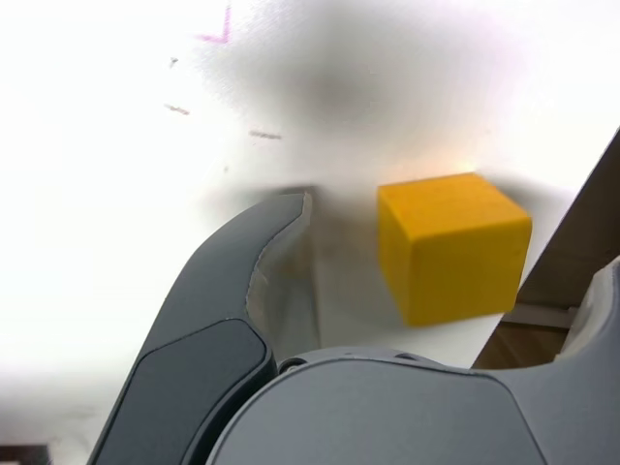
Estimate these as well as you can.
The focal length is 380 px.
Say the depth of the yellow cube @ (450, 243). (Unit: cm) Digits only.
12.0
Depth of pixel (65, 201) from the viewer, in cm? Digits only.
13.9
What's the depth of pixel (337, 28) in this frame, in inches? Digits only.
4.7
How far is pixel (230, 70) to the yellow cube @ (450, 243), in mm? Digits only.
90
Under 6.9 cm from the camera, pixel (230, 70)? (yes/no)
No
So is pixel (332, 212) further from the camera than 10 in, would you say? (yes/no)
No
